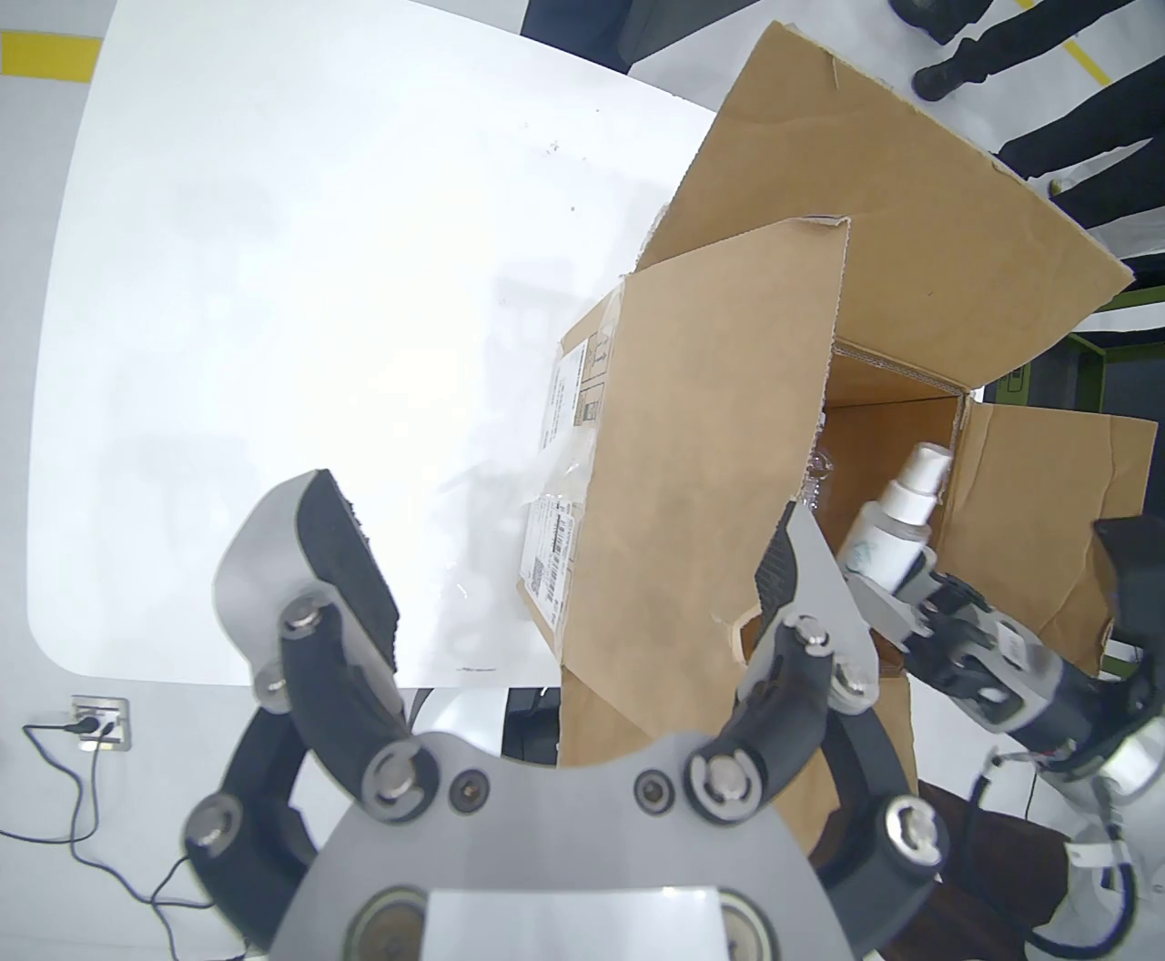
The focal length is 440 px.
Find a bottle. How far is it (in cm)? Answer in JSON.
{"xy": [887, 535], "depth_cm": 28.5}
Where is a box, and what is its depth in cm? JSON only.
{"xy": [843, 255], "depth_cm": 14.1}
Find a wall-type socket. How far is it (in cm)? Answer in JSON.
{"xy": [106, 709], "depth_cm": 81.6}
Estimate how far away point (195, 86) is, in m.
0.305
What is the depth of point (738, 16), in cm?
114.7
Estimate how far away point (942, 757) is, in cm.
156.1
